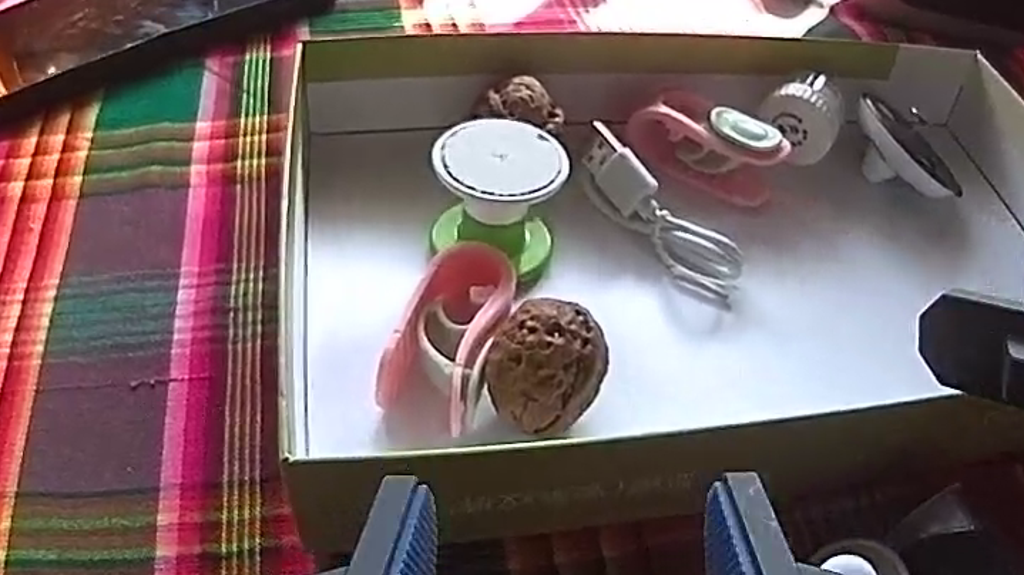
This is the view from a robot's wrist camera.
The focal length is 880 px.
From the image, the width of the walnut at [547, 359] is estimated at 25 millimeters.
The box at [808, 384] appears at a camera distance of 219 millimeters.
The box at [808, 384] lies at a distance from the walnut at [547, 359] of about 78 millimeters.
